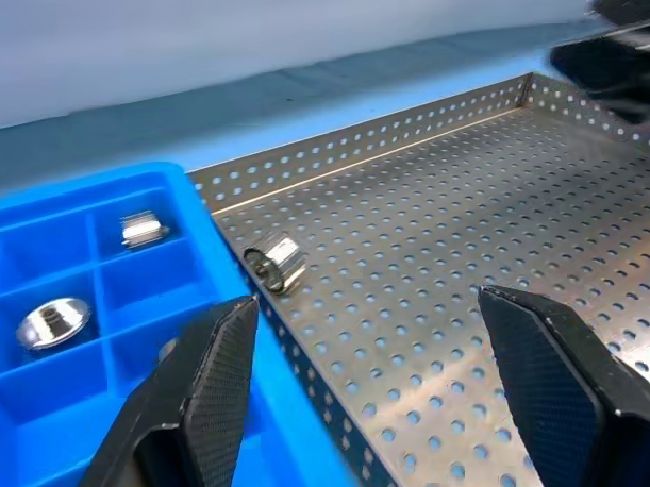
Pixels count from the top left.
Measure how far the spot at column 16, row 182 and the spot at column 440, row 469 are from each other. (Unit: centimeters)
42.6 cm
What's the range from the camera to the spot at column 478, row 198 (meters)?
0.351 m
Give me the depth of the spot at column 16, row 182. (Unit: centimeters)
38.9 cm
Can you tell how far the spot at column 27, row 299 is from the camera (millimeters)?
219 mm
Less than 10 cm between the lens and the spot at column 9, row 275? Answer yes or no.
no
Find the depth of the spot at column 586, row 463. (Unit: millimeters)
64 mm
